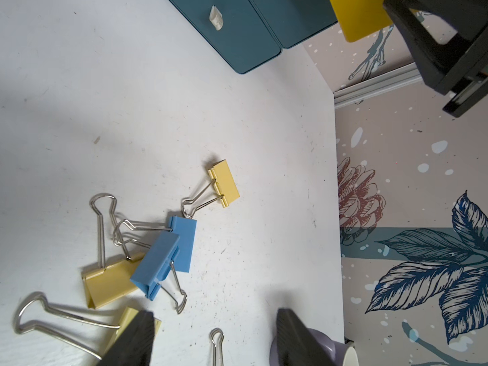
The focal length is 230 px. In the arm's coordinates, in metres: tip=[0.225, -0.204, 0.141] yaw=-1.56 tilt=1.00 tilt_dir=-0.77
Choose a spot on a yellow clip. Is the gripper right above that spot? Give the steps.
Yellow clip: at (225, 188)
Going straight down, the gripper lands at: (101, 278)
Error right in the image: about 0.140 m
Error up in the image: about 0.084 m
Image right, in the arm's axes = (cos(yaw), sin(yaw)) = (cos(-1.56), sin(-1.56)) = (0.011, -1.000)
Image up, in the arm's axes = (-sin(yaw), cos(yaw)) = (1.000, 0.011)
Move = error right * image right + error up * image up = 0.140 * (0.011, -1.000) + 0.084 * (1.000, 0.011) = (0.086, -0.139) m
New position = tip + move = (0.225, -0.204) + (0.086, -0.139) = (0.311, -0.343) m
Distance to move = sqrt(0.086^2 + (-0.139)^2) = 0.163 m
Lined up (within 0.02 m)? 0.163 >= 0.02, so no
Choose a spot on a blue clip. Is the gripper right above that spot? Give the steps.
Blue clip: at (183, 225)
Going straight down, the gripper lands at: (101, 278)
Error right in the image: about 0.075 m
Error up in the image: about 0.039 m
Image right, in the arm's axes = (cos(yaw), sin(yaw)) = (cos(-1.56), sin(-1.56)) = (0.011, -1.000)
Image up, in the arm's axes = (-sin(yaw), cos(yaw)) = (1.000, 0.011)
Move = error right * image right + error up * image up = 0.075 * (0.011, -1.000) + 0.039 * (1.000, 0.011) = (0.040, -0.075) m
New position = tip + move = (0.225, -0.204) + (0.040, -0.075) = (0.265, -0.279) m
Distance to move = sqrt(0.040^2 + (-0.075)^2) = 0.085 m
Lined up (within 0.02 m)? 0.085 >= 0.02, so no
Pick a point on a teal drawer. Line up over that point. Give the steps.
Teal drawer: at (243, 41)
Going straight down, the gripper lands at: (101, 278)
Error right in the image: about 0.145 m
Error up in the image: about 0.266 m
Image right, in the arm's axes = (cos(yaw), sin(yaw)) = (cos(-1.56), sin(-1.56)) = (0.011, -1.000)
Image up, in the arm's axes = (-sin(yaw), cos(yaw)) = (1.000, 0.011)
Move = error right * image right + error up * image up = 0.145 * (0.011, -1.000) + 0.266 * (1.000, 0.011) = (0.268, -0.142) m
New position = tip + move = (0.225, -0.204) + (0.268, -0.142) = (0.493, -0.346) m
Distance to move = sqrt(0.268^2 + (-0.142)^2) = 0.303 m
Lined up before the move (within 0.02 m)? 0.303 >= 0.02, so no
